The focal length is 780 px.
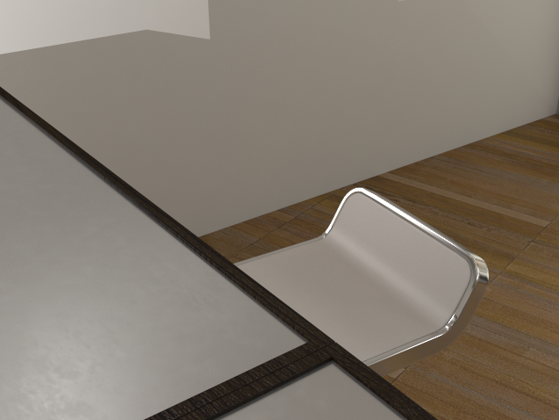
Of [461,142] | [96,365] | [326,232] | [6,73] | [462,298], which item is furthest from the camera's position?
[461,142]

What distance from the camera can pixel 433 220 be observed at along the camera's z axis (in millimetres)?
3314

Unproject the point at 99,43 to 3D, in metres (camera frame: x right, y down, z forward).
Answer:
(-0.61, -0.56, 2.60)

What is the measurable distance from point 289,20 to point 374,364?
6.58ft

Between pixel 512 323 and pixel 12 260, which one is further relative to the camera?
pixel 512 323

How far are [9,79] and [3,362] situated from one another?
195cm

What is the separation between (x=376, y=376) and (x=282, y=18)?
8.24 feet

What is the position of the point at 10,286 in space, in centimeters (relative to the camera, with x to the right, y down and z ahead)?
(-28, 8, 80)

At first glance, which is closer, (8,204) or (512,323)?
(8,204)

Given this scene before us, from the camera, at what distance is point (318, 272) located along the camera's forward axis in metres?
1.56

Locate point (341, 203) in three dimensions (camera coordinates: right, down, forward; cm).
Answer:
(13, -1, 167)

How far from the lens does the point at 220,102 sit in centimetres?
299

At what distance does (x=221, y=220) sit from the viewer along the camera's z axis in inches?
127

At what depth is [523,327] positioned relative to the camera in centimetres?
264

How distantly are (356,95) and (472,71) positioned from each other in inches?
30.5

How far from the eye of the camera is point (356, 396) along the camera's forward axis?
66 cm

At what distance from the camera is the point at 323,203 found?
345cm

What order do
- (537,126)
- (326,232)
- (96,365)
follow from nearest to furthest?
(96,365)
(326,232)
(537,126)

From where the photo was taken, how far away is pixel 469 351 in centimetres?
253

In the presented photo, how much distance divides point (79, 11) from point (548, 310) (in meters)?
1.89

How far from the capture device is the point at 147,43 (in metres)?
2.71

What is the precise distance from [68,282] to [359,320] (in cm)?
72

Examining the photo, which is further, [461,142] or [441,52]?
[461,142]
